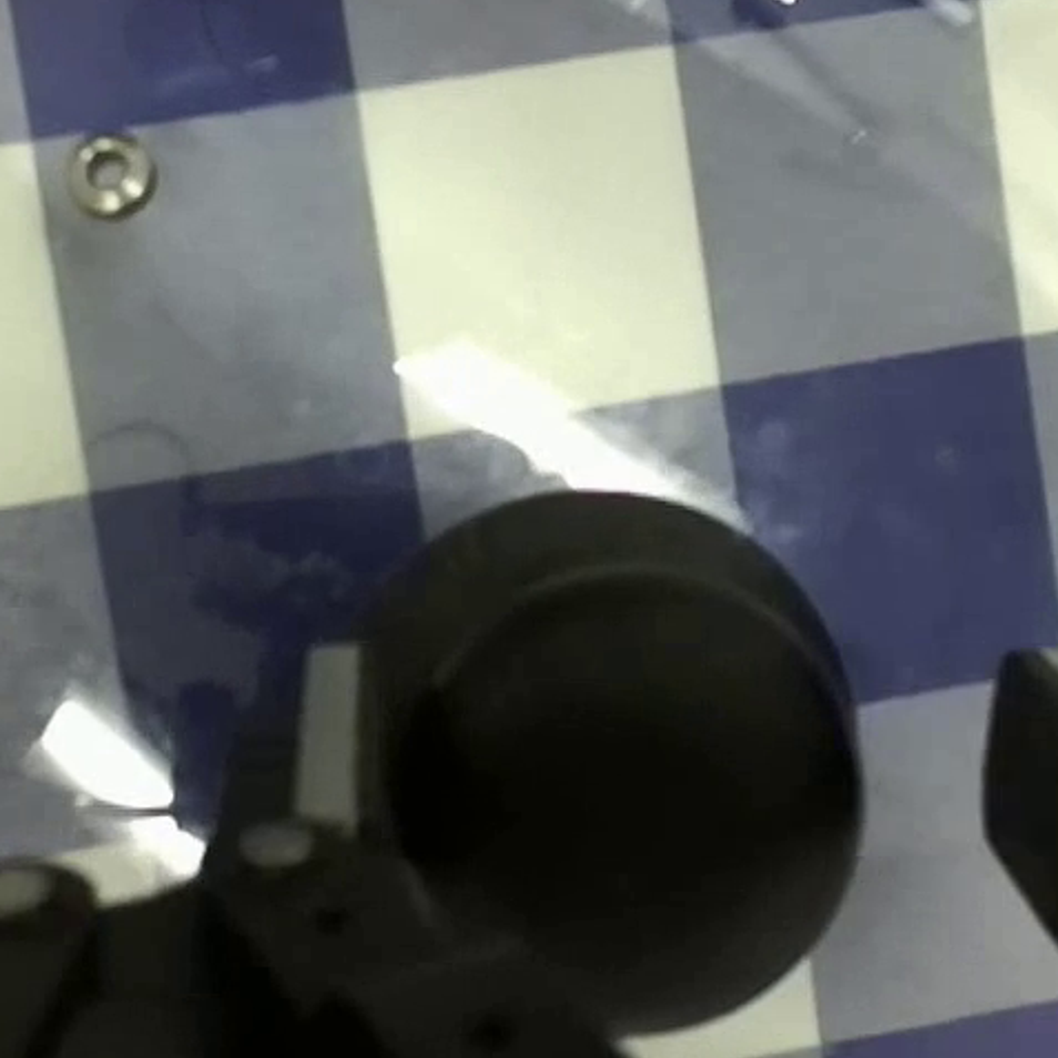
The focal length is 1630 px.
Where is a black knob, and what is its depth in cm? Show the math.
Position in the image: (626, 775)
Endpoints: (433, 543), (808, 948)
Apparent span = sqrt((808 - 433)**2 + (948 - 543)**2) = 552 px
Physical span ~ 5.6 cm
Distance = focal length * physical span / apparent span = 1630 * 5.6 / 552 = 16.5 cm
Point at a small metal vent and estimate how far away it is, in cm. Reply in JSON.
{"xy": [116, 171], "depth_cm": 20.0}
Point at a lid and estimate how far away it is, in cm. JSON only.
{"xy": [491, 291], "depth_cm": 20.5}
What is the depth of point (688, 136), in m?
0.205
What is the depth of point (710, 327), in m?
0.208
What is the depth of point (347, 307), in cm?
20.4
